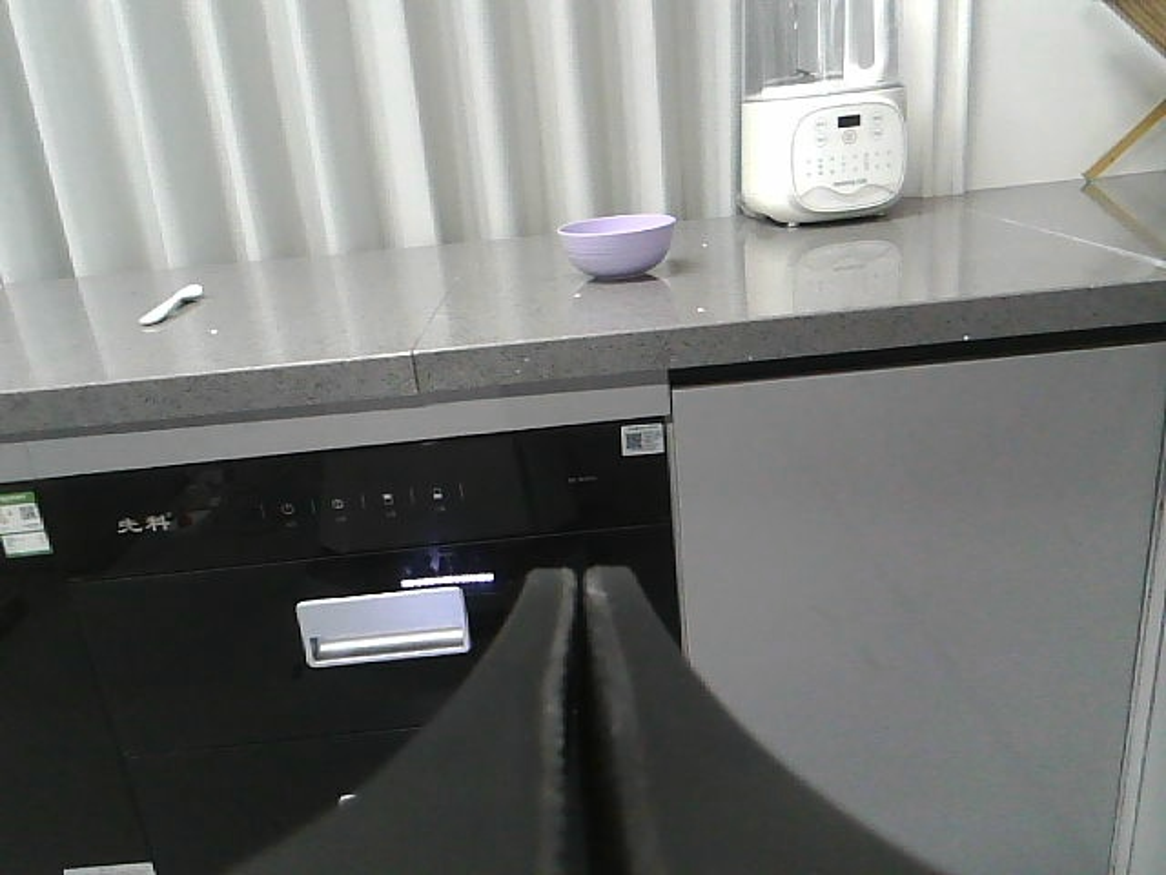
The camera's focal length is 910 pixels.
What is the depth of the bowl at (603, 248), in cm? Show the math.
Physical size ≈ 11.5 cm
Edges: (565, 251), (668, 243)
Apparent size = √((668 − 565)² + (251 − 243)²) = 103 px
Depth = focal length × physical size / apparent size = 910 × 11.5 / 103 = 101.6 cm
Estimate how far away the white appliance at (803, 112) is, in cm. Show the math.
Physical size ≈ 21.3 cm
Edges: (742, 112), (904, 112)
Apparent size = 904 − 742 = 162 px
Depth = focal length × physical size / apparent size = 910 × 21.3 / 162 = 119.6 cm
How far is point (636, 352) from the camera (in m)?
0.81
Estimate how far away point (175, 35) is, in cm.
134.0
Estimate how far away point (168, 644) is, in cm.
92.1
